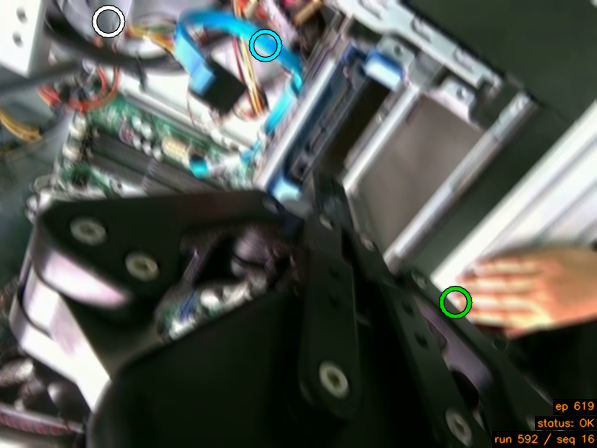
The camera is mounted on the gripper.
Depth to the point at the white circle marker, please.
around 23.9 centimetres
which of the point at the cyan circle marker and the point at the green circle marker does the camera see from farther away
the point at the green circle marker
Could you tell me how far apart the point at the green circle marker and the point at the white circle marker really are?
around 42.7 centimetres
